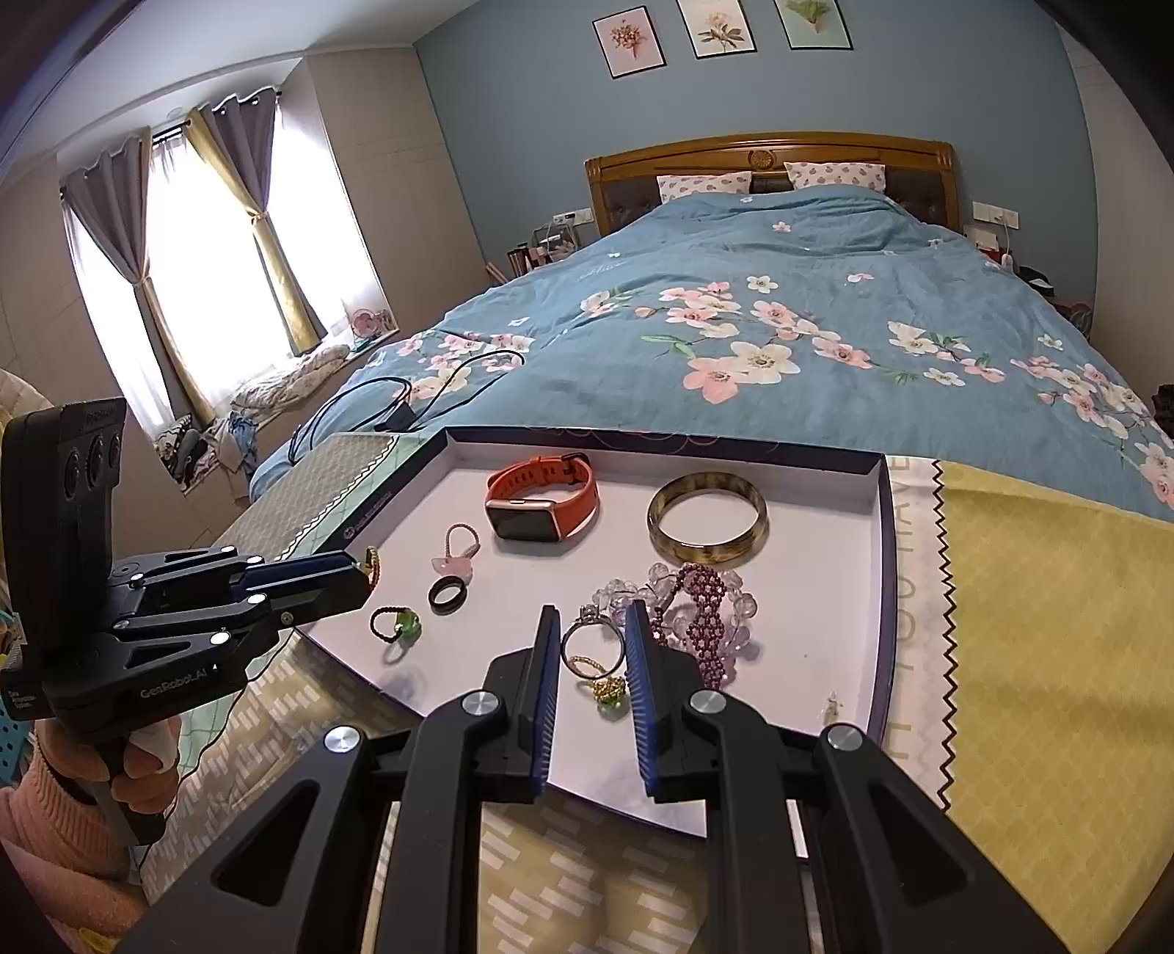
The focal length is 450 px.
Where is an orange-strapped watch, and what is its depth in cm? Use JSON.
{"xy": [532, 518], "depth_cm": 23.8}
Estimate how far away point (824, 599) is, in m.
0.175
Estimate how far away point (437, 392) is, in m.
0.773
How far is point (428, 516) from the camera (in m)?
0.296
